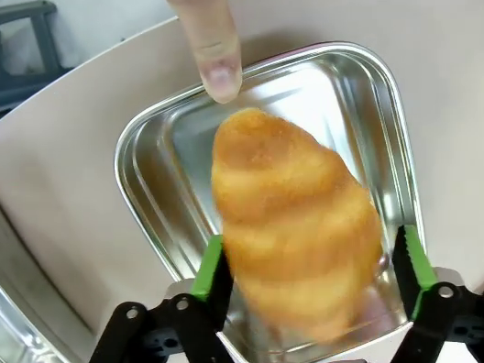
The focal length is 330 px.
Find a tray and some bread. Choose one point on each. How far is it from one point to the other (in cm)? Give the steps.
Tray: pixel (335, 89), depth ≈ 18.4 cm
Bread: pixel (302, 224), depth ≈ 10.1 cm
Offset in the image plane ≈ 6.3 cm
Depth offset = 18.4 - 10.1 = 8.3 cm
Straight-line distance = √(offset in the image plane² + depth offset²) = √(6.3² + 8.3²) = 10.4 cm
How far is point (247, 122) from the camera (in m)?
0.10
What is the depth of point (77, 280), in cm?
20.6
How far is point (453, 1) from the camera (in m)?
0.18
